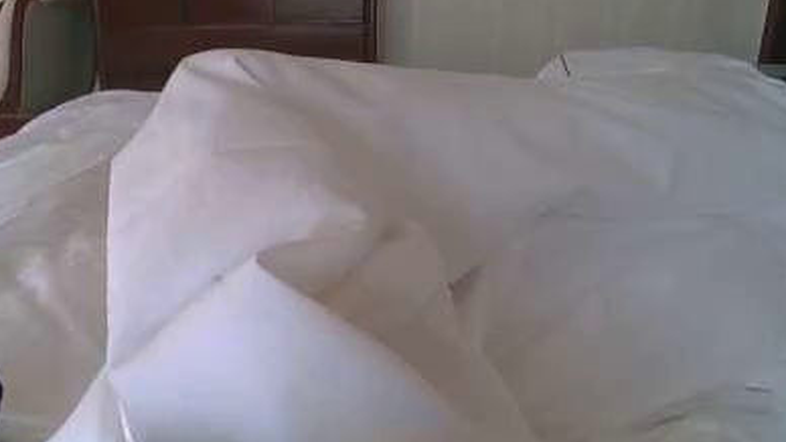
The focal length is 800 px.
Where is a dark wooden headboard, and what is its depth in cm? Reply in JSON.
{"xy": [171, 9], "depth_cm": 311.9}
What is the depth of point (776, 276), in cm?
53.6
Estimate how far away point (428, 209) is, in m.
0.306
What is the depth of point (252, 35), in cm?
311.0
